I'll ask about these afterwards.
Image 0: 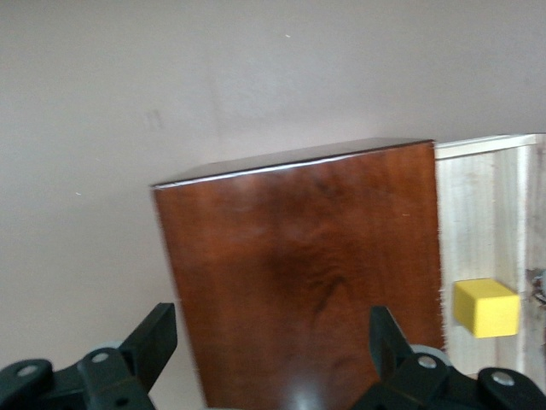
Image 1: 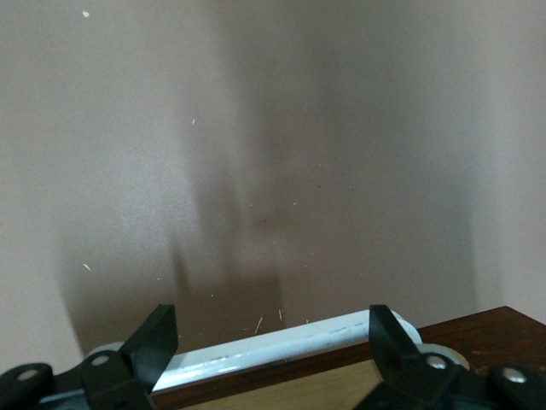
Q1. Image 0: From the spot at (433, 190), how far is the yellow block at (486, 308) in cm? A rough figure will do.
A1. 18

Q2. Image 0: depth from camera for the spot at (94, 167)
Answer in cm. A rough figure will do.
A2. 51

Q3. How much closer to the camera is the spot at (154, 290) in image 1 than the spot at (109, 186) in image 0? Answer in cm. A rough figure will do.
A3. 23

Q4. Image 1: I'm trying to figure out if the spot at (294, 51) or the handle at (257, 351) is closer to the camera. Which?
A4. handle at (257, 351)

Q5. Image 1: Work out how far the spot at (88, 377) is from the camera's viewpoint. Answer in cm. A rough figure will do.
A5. 10

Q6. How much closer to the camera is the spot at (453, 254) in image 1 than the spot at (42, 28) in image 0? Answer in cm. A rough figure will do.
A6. 16

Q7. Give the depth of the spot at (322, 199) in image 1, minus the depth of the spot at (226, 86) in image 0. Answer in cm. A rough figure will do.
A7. -20

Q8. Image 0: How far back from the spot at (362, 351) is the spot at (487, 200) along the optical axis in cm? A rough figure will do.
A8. 6

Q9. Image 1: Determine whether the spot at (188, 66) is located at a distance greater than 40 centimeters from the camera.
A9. nope

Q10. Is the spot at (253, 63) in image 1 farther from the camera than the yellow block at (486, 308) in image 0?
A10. nope

